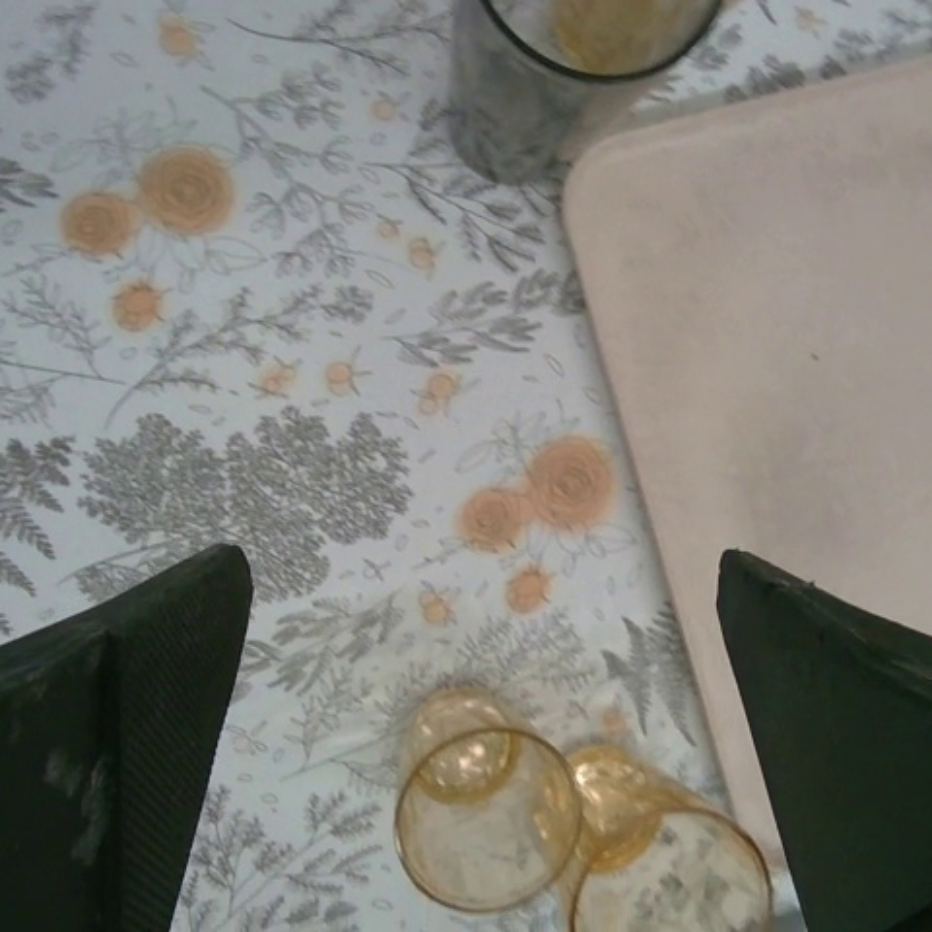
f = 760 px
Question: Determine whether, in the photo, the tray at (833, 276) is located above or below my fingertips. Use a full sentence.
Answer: In the photo, the tray at (833, 276) is above the fingertips.

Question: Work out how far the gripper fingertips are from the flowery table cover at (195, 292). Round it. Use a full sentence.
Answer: The gap between the jaw tips and the flowery table cover at (195, 292) is about 25 centimetres.

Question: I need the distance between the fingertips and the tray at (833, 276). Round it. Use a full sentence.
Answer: Measured at the fingertips, my distance to the tray at (833, 276) is 32 centimetres.

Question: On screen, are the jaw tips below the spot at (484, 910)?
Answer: No.

